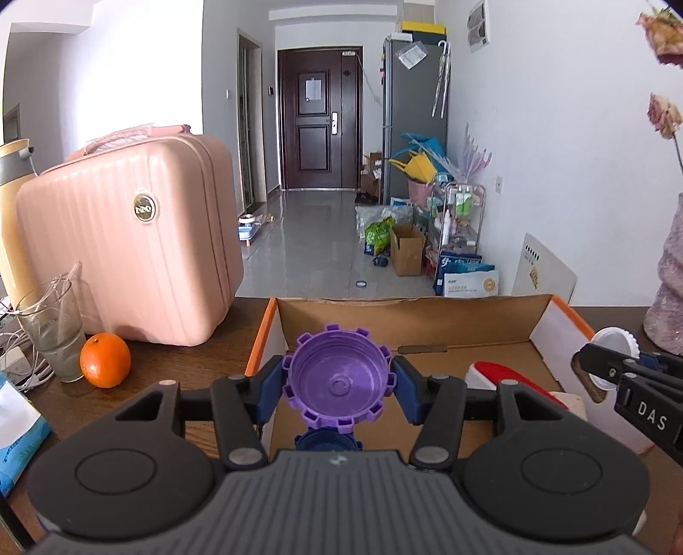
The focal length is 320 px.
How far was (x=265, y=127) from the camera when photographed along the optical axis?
3.47 m

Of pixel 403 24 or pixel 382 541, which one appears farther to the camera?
pixel 403 24

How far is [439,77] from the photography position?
2194 mm

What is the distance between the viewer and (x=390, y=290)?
198.3cm

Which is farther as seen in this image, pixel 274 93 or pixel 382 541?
pixel 274 93

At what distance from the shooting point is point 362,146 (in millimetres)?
4114

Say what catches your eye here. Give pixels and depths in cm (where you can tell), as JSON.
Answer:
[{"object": "brown table", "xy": [184, 359], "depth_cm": 32.9}, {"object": "white gear", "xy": [615, 342]}, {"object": "open cardboard box", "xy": [410, 318], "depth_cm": 32.8}, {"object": "blue tissue pack", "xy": [19, 431]}, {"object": "pink suitcase", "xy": [128, 239], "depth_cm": 26.3}, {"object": "glass", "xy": [53, 327]}]

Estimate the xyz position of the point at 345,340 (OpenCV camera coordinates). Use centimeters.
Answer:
(0.3, 2.6, 15.0)

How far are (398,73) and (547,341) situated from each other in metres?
2.67

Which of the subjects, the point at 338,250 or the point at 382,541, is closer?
the point at 382,541

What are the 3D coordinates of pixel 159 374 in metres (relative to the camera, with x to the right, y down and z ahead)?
(-0.199, 0.099, 0.304)

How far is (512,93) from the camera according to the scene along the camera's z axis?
1.20 metres

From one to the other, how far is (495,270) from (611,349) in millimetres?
1477

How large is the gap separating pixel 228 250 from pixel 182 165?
0.435 feet

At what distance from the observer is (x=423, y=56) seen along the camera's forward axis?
6.945 feet

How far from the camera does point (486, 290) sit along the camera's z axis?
4.847 feet

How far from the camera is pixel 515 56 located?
3.501 ft

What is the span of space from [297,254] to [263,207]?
1.41 m
